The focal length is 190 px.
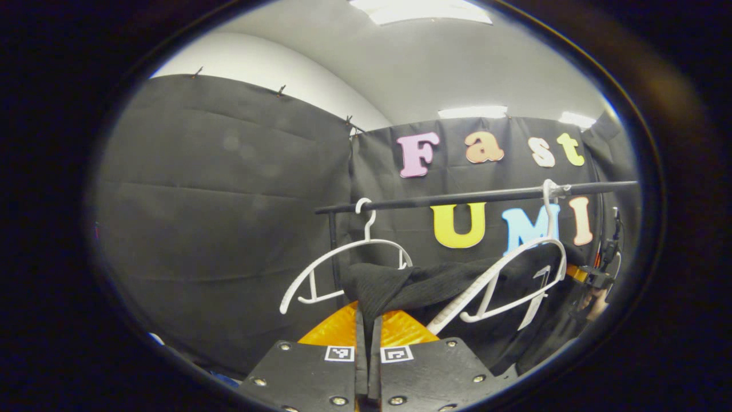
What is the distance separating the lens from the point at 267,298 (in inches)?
24.68

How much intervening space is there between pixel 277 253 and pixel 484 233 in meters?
1.012

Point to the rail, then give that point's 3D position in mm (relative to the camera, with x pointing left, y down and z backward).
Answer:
(457, 198), at (-150, -16, -273)

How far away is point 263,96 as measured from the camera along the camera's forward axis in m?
0.768

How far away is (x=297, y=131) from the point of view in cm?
95.1

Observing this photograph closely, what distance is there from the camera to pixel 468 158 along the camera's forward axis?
981 mm

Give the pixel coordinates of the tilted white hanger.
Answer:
(503,277)

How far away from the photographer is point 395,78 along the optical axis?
2.126 metres

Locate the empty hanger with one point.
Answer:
(343, 266)

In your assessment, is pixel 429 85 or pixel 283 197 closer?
pixel 283 197

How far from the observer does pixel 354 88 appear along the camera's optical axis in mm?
2487

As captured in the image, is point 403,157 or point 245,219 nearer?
point 245,219

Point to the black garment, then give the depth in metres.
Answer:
(400, 286), 0.121 metres

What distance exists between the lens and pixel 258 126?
0.740 m

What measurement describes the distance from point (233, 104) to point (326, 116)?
708 mm

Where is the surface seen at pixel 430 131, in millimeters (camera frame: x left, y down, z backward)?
(-446, -592, -1106)

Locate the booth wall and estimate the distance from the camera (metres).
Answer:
(217, 217), 0.538 metres

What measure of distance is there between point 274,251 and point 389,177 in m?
0.853

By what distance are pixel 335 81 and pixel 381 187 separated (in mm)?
2202

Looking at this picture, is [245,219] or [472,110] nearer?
[245,219]

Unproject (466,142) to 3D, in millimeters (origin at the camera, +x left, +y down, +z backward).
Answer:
(-662, -482, -1000)

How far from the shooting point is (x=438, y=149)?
107.3cm
